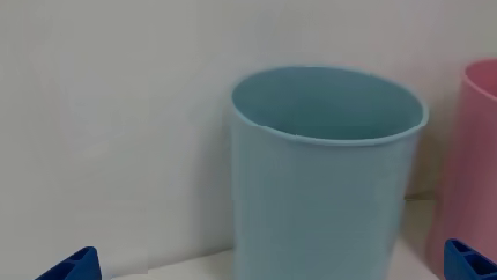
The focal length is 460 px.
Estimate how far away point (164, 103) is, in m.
0.43
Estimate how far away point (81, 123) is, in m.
0.41
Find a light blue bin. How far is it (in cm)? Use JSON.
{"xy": [323, 201], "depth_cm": 33.5}
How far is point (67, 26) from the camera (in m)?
0.37
